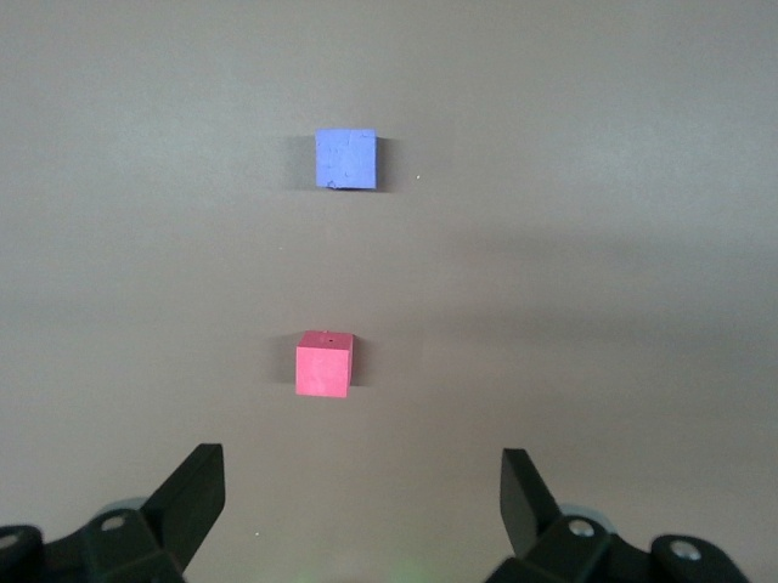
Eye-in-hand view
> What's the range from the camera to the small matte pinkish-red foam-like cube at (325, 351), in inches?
21in
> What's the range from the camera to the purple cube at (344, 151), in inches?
19in
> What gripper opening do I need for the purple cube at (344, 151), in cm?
6cm
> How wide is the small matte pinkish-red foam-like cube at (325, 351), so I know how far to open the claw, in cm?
6cm
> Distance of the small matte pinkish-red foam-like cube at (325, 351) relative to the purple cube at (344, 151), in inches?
9in
